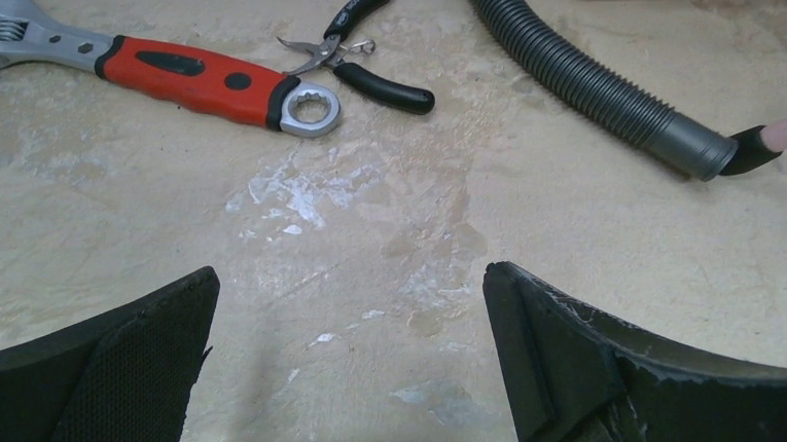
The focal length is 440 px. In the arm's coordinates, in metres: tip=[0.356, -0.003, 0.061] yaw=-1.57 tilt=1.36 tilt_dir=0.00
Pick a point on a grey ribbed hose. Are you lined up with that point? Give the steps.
Grey ribbed hose: pixel (636, 117)
Where the gripper would land, going straight down: (361, 315)
Error right in the picture ≈ 0.137 m
Error up in the picture ≈ 0.095 m
Picture right, in the arm's axes = (cos(yaw), sin(yaw)) = (cos(-1.57), sin(-1.57)) = (0.001, -1.000)
Picture up, in the arm's axes = (-sin(yaw), cos(yaw)) = (1.000, 0.001)
Move = error right × picture right + error up × picture up = 0.137 × (0.001, -1.000) + 0.095 × (1.000, 0.001) = (0.095, -0.137) m
Target = tip + move = (0.356, -0.003) + (0.095, -0.137) = (0.451, -0.140) m
Distance to move = √(0.095² + (-0.137)²) = 0.167 m
Lined up (within 0.02 m)? 0.167 ≥ 0.02, so no
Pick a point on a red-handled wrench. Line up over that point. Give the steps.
Red-handled wrench: pixel (221, 86)
Where the gripper would land, going straight down: (361, 315)
Error right in the picture ≈ -0.076 m
Error up in the picture ≈ 0.114 m
Picture right, in the arm's axes = (cos(yaw), sin(yaw)) = (cos(-1.57), sin(-1.57)) = (0.001, -1.000)
Picture up, in the arm's axes = (-sin(yaw), cos(yaw)) = (1.000, 0.001)
Move = error right × picture right + error up × picture up = -0.076 × (0.001, -1.000) + 0.114 × (1.000, 0.001) = (0.114, 0.076) m
Target = tip + move = (0.356, -0.003) + (0.114, 0.076) = (0.470, 0.073) m
Distance to move = √(0.114² + 0.076²) = 0.137 m
Already lined up (within 0.02 m)? 0.137 ≥ 0.02, so no
